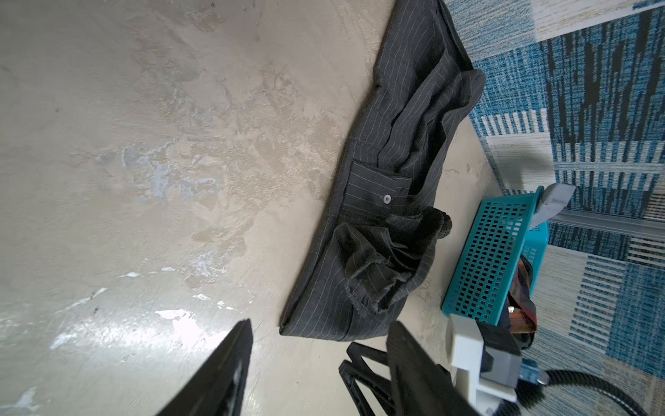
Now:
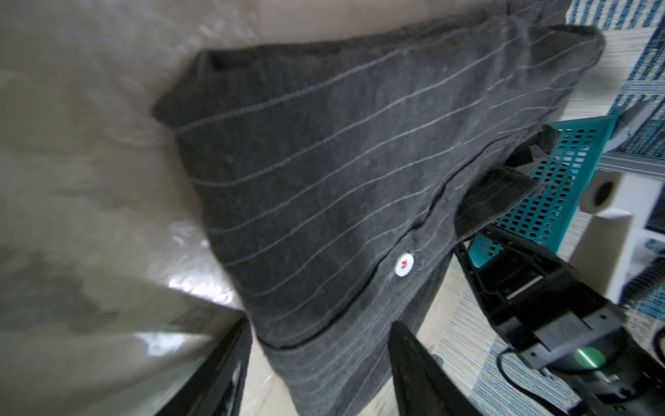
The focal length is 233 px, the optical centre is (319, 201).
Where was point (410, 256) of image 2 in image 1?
hidden
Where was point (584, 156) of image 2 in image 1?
[519, 226]
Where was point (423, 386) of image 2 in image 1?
on the gripper
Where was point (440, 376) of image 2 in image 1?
on the gripper
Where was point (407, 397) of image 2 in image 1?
on the gripper
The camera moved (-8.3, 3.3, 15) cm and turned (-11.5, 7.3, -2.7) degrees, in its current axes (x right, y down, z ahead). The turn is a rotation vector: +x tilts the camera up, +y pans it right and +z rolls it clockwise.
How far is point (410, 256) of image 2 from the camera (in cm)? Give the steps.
Match in image 1: hidden, so can't triangulate
Estimated depth ≈ 14.5 cm
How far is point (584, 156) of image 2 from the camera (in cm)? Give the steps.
Match in image 1: (519, 226)
Lens distortion: small
With the camera's turn undone = (519, 226) rotated by (11.5, -7.3, 2.7) degrees = (471, 187)
Disparity in x = 471 − 584 = -113 px
Pixels from centre = 471 − 319 = 152 px
Depth = (focal length × move right − pixels from centre × move ahead) / disparity = (233 × (-8.3) − 152 × 15) / (-113) = (-1933.9 − 2280) / (-113) = -4213.9 / (-113) = 37.3 cm
